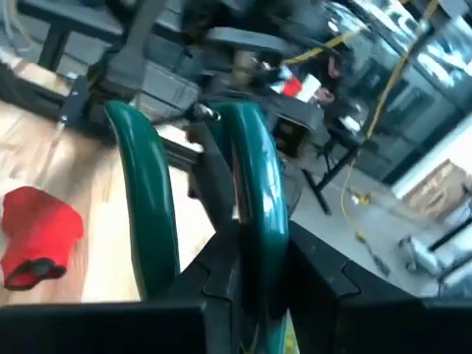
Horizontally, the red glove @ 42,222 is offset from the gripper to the left.
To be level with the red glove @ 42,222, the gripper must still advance 226 mm.
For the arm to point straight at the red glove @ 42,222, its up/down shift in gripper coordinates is 121 mm down.
